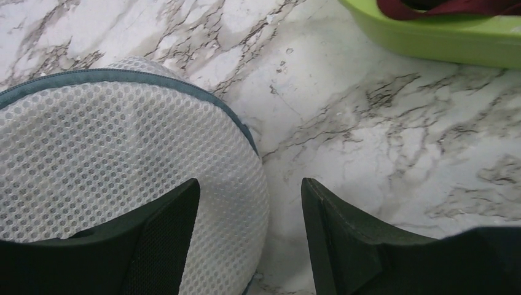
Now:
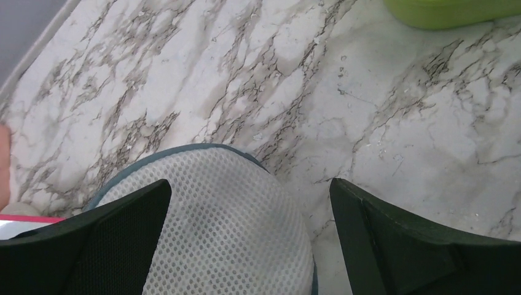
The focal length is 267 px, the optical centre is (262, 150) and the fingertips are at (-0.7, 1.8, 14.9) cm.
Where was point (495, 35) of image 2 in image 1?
[454, 82]
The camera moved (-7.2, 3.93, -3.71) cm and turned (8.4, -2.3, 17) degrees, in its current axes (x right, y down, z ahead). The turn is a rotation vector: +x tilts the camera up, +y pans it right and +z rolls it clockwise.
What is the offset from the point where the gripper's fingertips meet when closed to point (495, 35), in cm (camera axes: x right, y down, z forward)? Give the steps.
Same point in image 1: (454, 82)
Lens distortion: small
Without the rotation = (454, 82) rotated by (-8.4, 2.3, -17) degrees = (440, 67)
Disparity in x = 440 - 495 = -55 px
Pixels from centre = 440 - 262 = 178 px
Depth = (focal length × move right - pixels from centre × move ahead) / disparity = (267 × (-7.2) - 178 × (-3.71)) / (-55) = (-1922.4 - (-660.38)) / (-55) = -1262.02 / (-55) = 22.9 cm
Right of the camera ≈ 20.2 cm
Down from the camera ≈ -10.0 cm
Offset = (right, down, depth) - fingertips = (20.2, -10.0, 22.9) - (-0.7, 1.8, 14.9) = (20.9, -11.8, 8.0) cm
Between the fingers? no
